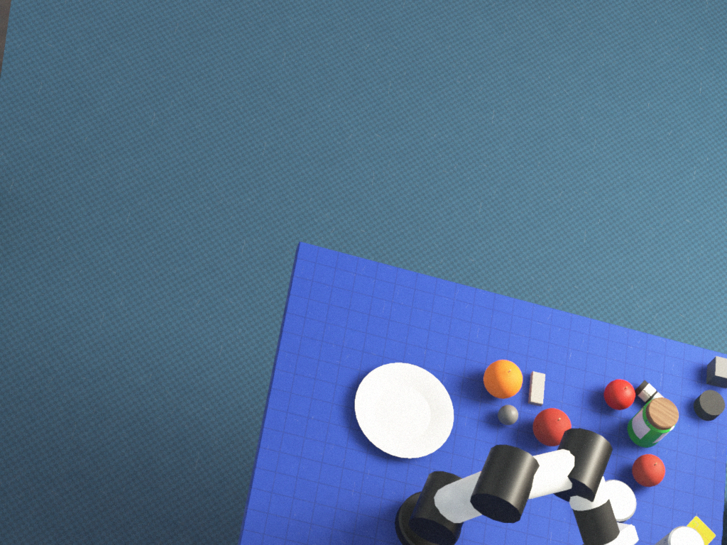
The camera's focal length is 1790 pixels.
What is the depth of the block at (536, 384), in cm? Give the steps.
Physical size ≈ 6.8 cm
Edge pixels: (535, 405), (538, 372)
Size in the image = sqrt((538 - 535)^2 + (405 - 372)^2) = 33 px
Distance from the camera = focal length * physical size / size in the image = 1790 * 6.8 / 33 = 368.8 cm
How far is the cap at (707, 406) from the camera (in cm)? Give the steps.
Physical size ≈ 6.3 cm
Edge pixels: (698, 416), (720, 394)
Size in the image = sqrt((720 - 698)^2 + (416 - 394)^2) = 31 px
Distance from the camera = focal length * physical size / size in the image = 1790 * 6.3 / 31 = 363.8 cm
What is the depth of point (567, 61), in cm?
483.8
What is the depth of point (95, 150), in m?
4.345
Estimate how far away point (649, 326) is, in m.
4.521
